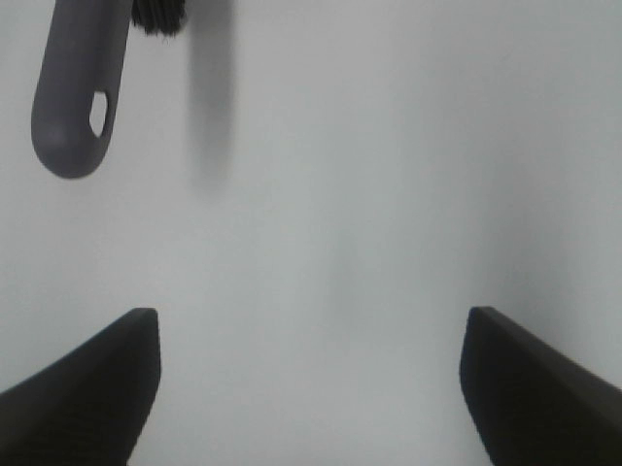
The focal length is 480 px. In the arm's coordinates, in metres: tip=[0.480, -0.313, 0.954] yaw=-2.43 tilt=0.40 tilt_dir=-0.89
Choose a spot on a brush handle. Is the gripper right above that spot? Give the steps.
Brush handle: at (87, 39)
Spot straight below the gripper: (298, 272)
Offset right in the image ≈ -0.094 m
Offset up in the image ≈ 0.110 m
Image right, in the arm's axes = (cos(yaw), sin(yaw)) = (cos(-2.43), sin(-2.43)) = (-0.757, -0.653)
Image up, in the arm's axes = (-sin(yaw), cos(yaw)) = (0.653, -0.757)
Move = offset right · image right + offset up · image up = -0.094 · (-0.757, -0.653) + 0.110 · (0.653, -0.757) = (0.143, -0.022) m
Goal = tip + move = (0.480, -0.313) + (0.143, -0.022) = (0.623, -0.335) m
Distance to move = √(0.143² + (-0.022)²) = 0.145 m
Lined up (within 0.02 m)? 0.145 ≥ 0.02, so no
